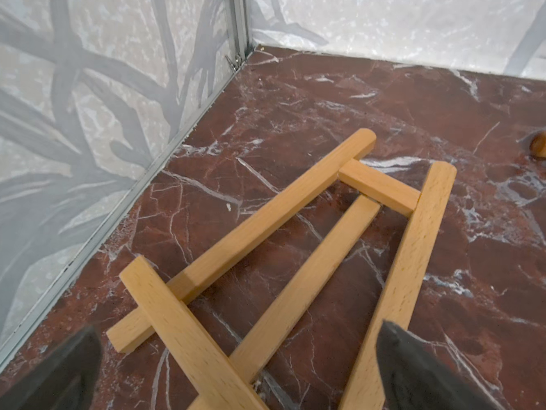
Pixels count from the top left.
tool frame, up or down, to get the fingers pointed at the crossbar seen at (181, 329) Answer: down
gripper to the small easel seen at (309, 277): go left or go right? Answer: right
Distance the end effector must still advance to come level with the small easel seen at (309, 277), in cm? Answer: around 9.4cm
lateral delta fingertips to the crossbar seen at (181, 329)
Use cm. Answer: 3.4cm to the left
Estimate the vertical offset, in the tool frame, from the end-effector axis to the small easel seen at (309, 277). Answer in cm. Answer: 6.7cm down
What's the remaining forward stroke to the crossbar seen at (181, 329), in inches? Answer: around 2.0in
